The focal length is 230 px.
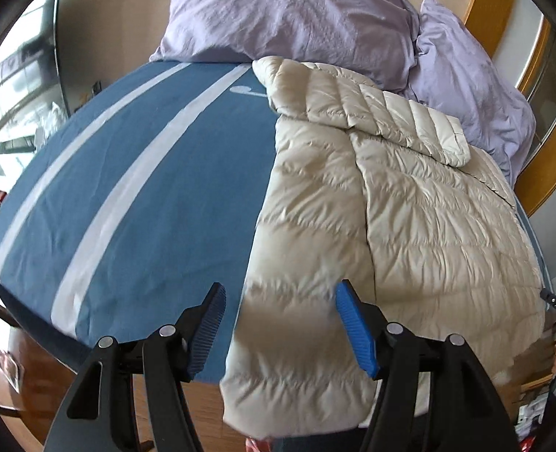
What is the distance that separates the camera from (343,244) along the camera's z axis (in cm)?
13.5

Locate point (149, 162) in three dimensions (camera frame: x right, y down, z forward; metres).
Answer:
(-0.116, -0.057, 0.173)

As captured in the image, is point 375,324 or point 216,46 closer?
point 375,324

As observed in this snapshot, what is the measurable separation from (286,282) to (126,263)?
0.341 ft

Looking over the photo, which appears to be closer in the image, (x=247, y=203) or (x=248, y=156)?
(x=247, y=203)

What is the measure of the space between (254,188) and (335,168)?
0.219ft

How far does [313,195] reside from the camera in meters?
0.151

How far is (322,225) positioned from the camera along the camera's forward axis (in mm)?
137

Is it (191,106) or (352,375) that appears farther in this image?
(191,106)

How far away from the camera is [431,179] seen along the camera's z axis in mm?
202

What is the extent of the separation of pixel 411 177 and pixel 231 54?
0.404 meters

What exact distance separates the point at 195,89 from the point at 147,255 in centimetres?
26.9

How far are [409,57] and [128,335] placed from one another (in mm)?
672

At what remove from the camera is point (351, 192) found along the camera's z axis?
16.3cm

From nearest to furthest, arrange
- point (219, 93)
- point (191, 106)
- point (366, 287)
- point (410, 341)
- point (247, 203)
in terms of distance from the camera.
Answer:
point (410, 341)
point (366, 287)
point (247, 203)
point (191, 106)
point (219, 93)

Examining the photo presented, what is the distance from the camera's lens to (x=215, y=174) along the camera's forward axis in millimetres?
178

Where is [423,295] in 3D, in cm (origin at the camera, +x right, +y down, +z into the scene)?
(10.3, 4.9, 13.0)

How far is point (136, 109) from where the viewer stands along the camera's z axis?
0.735 ft

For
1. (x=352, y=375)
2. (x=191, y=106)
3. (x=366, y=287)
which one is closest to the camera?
(x=352, y=375)

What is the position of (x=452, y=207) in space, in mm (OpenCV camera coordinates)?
(181, -20, 182)

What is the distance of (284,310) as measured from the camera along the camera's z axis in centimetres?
10.7

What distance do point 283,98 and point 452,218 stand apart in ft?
0.691

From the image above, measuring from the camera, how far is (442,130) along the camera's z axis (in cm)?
26.4
